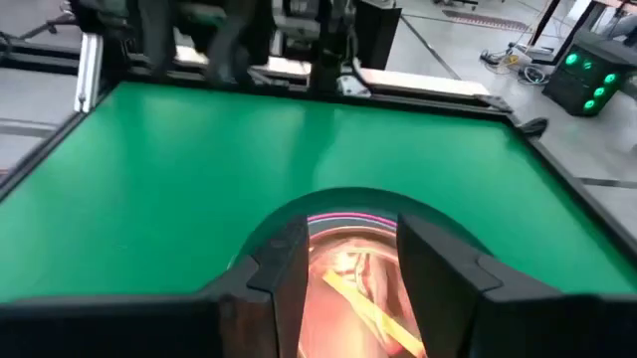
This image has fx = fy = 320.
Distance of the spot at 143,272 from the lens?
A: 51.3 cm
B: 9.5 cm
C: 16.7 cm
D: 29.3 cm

D

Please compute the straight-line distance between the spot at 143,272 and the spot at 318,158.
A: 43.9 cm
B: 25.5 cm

B

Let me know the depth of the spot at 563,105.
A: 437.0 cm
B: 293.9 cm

B

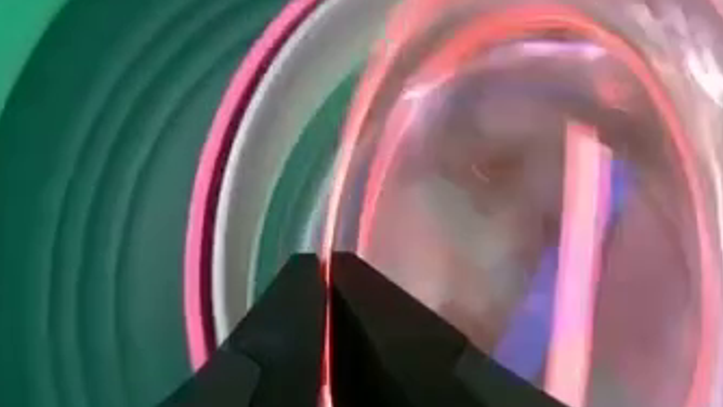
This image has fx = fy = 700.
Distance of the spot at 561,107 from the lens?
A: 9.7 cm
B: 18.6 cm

B

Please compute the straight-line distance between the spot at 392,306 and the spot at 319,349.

1.5 cm

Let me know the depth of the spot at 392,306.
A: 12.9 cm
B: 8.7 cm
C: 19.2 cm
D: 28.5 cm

B

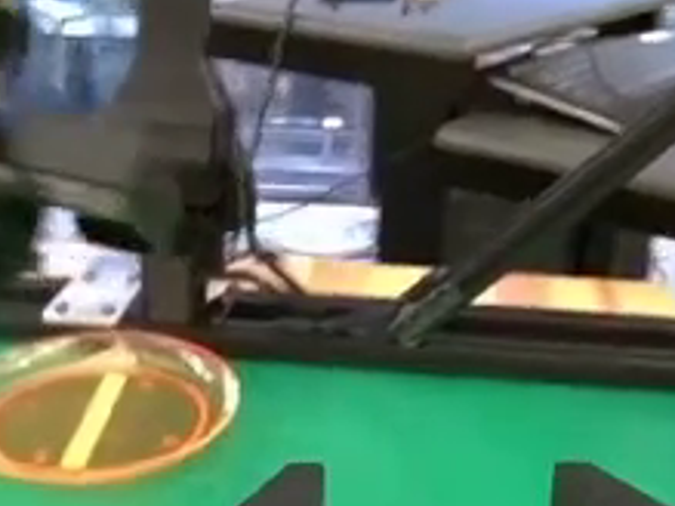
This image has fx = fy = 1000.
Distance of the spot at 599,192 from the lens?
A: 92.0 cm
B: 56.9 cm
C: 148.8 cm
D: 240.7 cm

B

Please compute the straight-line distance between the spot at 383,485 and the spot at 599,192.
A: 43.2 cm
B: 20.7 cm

B

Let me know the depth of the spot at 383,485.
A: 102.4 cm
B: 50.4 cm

B

